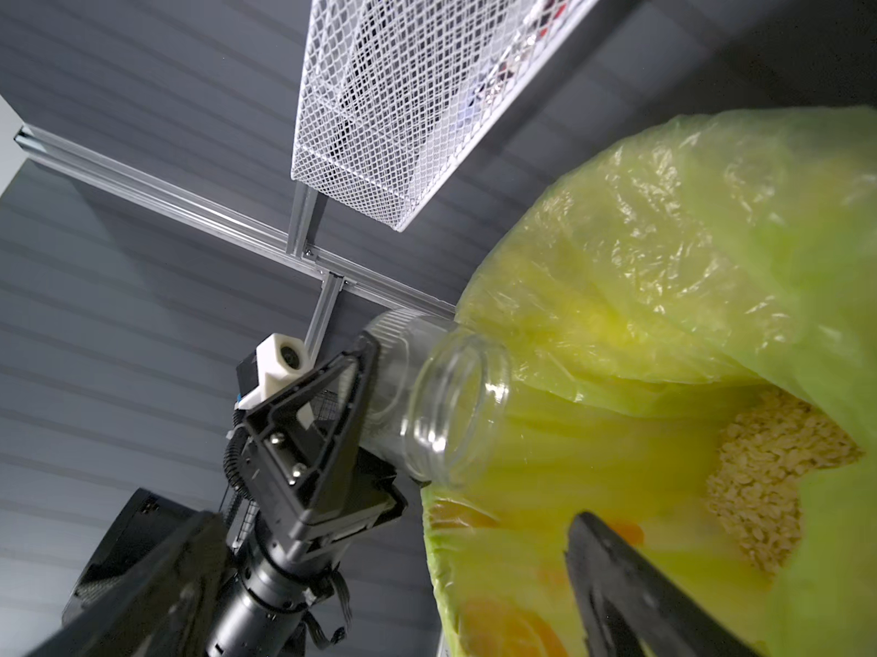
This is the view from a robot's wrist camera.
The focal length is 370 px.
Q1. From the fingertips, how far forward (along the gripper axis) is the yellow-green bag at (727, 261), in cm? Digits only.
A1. 10.6

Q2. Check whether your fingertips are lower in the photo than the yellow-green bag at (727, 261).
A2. yes

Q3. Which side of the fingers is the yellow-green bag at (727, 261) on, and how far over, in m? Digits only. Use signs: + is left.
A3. -0.154

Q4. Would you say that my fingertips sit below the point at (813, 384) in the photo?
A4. yes

